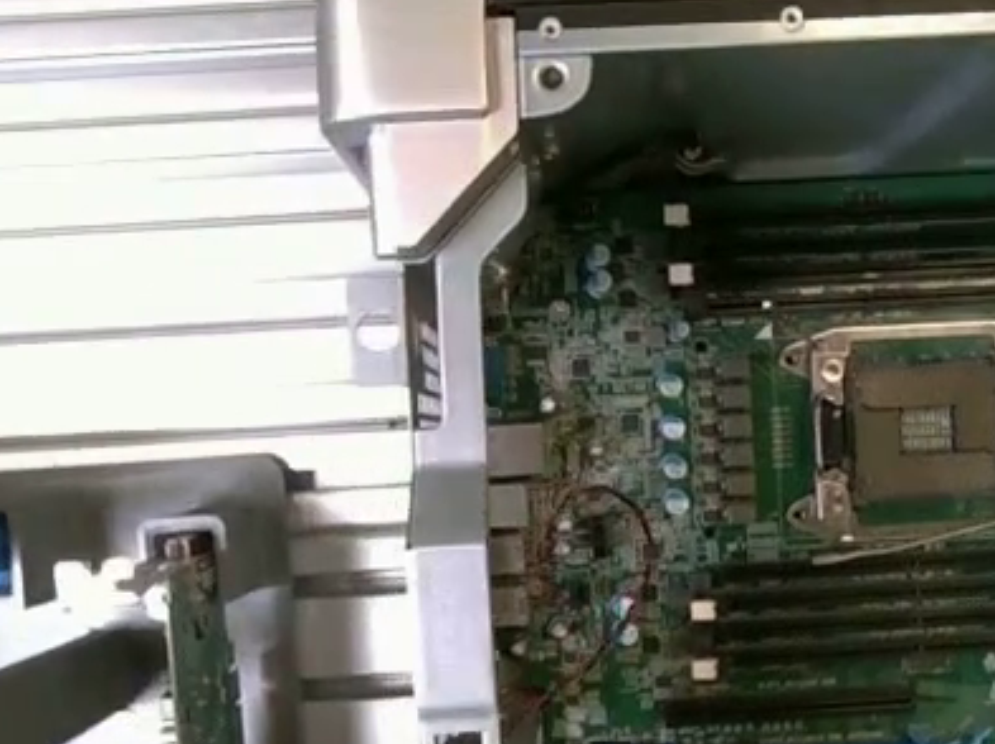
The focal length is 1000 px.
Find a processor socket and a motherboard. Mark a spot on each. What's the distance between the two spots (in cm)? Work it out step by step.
Processor socket: at (932, 423), depth ≈ 35.3 cm
Motherboard: at (905, 520), depth ≈ 35.4 cm
Gap in the image plane ≈ 3.6 cm
Depth gap = 35.4 - 35.3 = 0.1 cm
Total distance = √(gap in the image plane² + depth gap²) = √(3.6² + 0.1²) = 3.6 cm
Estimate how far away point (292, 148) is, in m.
0.37
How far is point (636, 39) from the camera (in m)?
0.20
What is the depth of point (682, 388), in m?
0.35
